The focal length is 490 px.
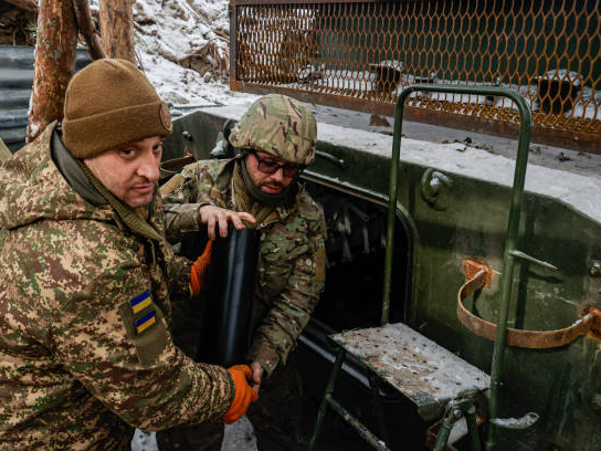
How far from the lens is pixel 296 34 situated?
12.7 feet

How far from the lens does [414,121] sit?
308 cm

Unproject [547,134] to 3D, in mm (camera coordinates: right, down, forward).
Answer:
(1244, -459, 2445)

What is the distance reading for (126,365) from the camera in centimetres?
161

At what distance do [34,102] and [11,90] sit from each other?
1987 millimetres

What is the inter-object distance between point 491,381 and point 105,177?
5.48 feet

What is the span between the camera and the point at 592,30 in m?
3.02

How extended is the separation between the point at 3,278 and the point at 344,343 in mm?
1463

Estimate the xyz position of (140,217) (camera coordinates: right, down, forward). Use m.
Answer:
(-0.57, -0.03, 1.76)

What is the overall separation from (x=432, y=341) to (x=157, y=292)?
4.56 feet

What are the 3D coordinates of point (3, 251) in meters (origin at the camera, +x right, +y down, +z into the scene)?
(-0.96, 0.08, 1.61)

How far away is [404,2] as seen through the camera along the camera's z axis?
327cm

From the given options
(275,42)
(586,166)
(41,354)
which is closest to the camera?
(41,354)

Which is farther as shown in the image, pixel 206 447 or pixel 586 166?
pixel 206 447

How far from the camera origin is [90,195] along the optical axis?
5.17ft

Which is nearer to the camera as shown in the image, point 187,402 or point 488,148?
point 187,402

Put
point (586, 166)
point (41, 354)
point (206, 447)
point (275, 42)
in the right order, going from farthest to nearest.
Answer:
point (275, 42)
point (206, 447)
point (586, 166)
point (41, 354)

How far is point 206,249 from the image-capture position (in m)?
2.71

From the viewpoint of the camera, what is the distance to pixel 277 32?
3935mm

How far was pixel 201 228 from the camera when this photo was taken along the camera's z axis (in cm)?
250

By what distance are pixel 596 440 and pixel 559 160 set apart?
4.29 feet

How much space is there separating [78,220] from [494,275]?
5.63ft
